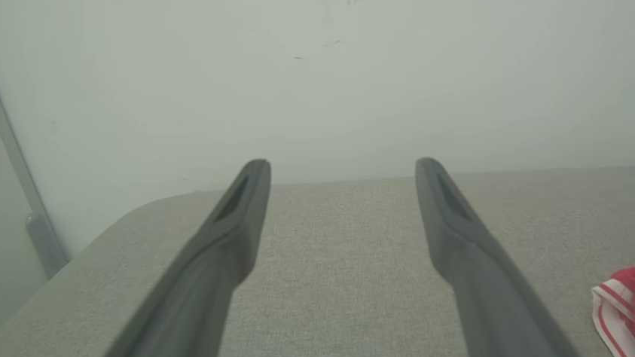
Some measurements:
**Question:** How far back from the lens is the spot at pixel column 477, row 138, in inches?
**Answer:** 27.2in

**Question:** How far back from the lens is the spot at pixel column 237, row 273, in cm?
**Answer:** 8.8cm

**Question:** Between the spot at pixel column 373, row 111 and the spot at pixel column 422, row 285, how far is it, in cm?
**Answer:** 42.6cm

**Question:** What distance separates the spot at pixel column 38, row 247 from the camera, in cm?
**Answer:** 87.6cm

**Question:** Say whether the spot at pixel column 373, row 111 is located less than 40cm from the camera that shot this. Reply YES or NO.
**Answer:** NO

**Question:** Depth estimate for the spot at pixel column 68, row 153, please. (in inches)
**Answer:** 32.2in

